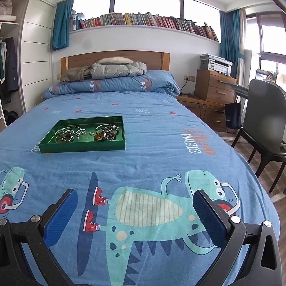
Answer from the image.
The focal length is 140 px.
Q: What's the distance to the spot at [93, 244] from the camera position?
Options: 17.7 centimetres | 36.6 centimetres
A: 17.7 centimetres
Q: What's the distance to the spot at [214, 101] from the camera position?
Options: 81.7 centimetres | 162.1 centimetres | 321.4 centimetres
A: 162.1 centimetres
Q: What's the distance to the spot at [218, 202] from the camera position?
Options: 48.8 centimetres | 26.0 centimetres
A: 26.0 centimetres
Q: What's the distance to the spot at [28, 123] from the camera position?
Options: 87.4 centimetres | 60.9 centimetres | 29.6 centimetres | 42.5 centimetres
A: 60.9 centimetres
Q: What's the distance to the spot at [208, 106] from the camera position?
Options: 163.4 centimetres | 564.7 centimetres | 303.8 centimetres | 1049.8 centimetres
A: 163.4 centimetres
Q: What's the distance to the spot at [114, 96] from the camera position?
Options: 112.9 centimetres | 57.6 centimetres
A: 112.9 centimetres
